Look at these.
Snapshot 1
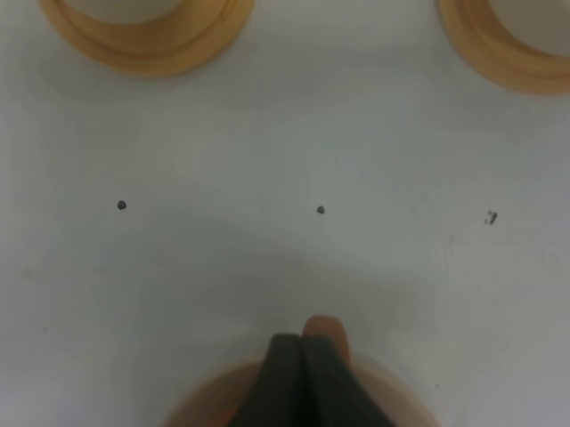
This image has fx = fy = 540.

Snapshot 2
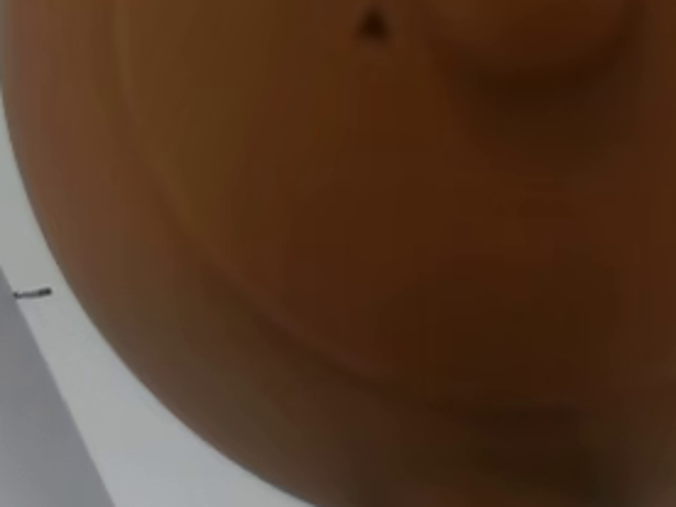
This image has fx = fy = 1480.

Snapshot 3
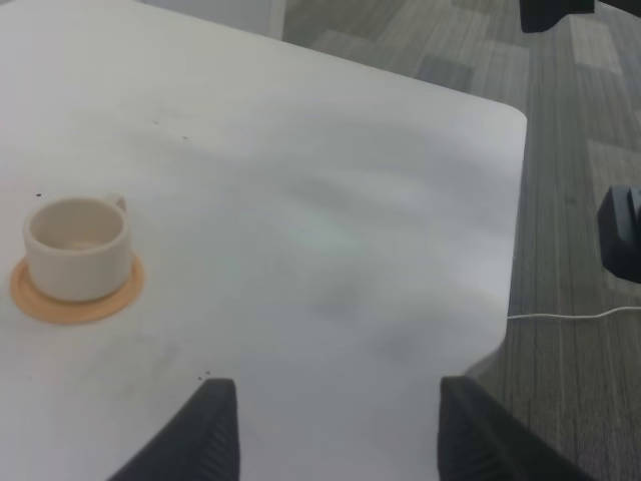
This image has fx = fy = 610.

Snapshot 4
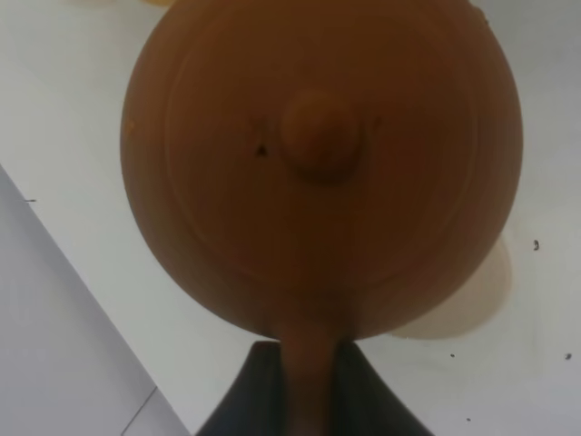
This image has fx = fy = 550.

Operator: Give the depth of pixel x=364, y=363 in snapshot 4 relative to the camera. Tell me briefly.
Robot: Close to 107 mm.
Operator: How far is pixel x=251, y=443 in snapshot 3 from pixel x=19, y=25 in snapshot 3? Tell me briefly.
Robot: The distance is about 507 mm.
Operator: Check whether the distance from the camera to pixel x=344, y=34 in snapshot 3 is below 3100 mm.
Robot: Yep.
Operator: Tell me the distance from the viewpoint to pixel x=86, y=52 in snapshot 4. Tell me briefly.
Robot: Its depth is about 282 mm.
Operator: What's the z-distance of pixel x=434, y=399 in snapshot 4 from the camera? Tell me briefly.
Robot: Maybe 332 mm.
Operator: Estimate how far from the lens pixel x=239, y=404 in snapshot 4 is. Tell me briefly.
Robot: It's 92 mm away.
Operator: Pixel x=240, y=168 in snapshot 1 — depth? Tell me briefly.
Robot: 179 mm.
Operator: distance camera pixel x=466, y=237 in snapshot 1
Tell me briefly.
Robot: 181 mm or so.
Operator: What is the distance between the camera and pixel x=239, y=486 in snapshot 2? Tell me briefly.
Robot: About 284 mm from the camera.
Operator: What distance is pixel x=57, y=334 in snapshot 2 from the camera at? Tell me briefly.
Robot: 287 mm.
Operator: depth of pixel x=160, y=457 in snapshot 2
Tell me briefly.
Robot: It's roughly 290 mm from the lens.
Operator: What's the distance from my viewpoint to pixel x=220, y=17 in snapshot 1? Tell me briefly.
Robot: Estimated at 170 mm.
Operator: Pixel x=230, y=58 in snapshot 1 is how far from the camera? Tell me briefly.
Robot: 175 mm from the camera.
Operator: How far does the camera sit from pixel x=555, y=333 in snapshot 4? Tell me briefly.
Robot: Estimated at 269 mm.
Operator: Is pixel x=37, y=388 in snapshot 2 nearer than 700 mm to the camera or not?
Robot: Yep.
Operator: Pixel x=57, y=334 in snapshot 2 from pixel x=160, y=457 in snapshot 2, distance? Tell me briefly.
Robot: About 30 mm.
